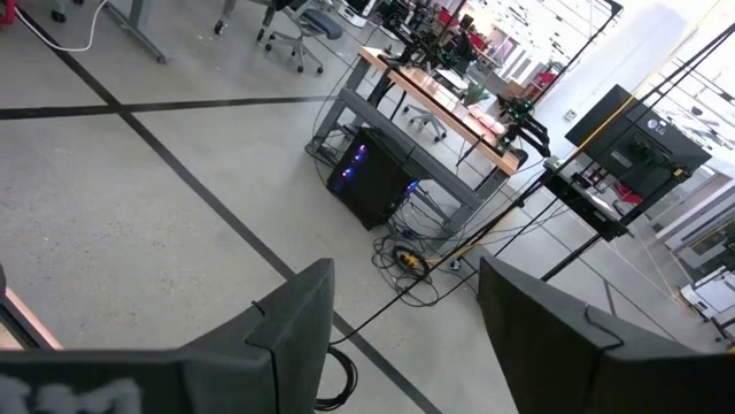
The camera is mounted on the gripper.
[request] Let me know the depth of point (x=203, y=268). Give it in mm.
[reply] ~1544 millimetres
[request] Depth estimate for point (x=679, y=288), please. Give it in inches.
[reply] ~192.1 inches
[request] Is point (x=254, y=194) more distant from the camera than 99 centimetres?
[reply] yes
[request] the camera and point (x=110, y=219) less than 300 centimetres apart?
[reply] yes
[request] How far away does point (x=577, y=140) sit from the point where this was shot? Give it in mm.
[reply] ~2113 millimetres
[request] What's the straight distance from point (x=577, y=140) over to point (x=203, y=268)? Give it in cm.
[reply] ~206.5 centimetres
